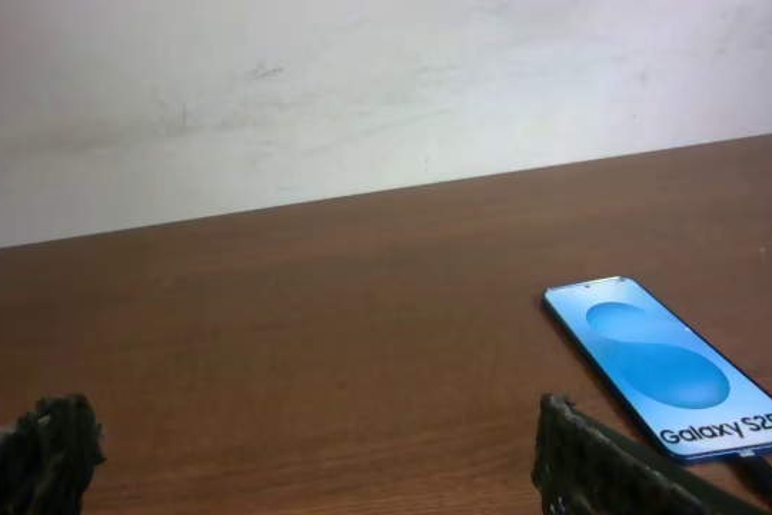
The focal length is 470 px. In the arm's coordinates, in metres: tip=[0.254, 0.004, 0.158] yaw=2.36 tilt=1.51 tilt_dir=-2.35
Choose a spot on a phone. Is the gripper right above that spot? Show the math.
Phone: at (706, 415)
Going straight down, the gripper lands: below the picture
Gap right in the picture ≈ 0.195 m
Gap up in the picture ≈ 0.116 m
Picture right, in the arm's axes = (cos(yaw), sin(yaw)) = (cos(2.36), sin(2.36)) = (-0.710, 0.704)
Picture up, in the arm's axes = (-sin(yaw), cos(yaw)) = (-0.704, -0.710)
Move = gap right · picture right + gap up · picture up = 0.195 · (-0.710, 0.704) + 0.116 · (-0.704, -0.710) = (-0.220, 0.055) m
New position = tip + move = (0.254, 0.004) + (-0.220, 0.055) = (0.034, 0.059) m
Length of the move = √((-0.220)² + 0.055²) = 0.227 m
Lined up (within 0.02 m)? 0.227 ≥ 0.02, so no
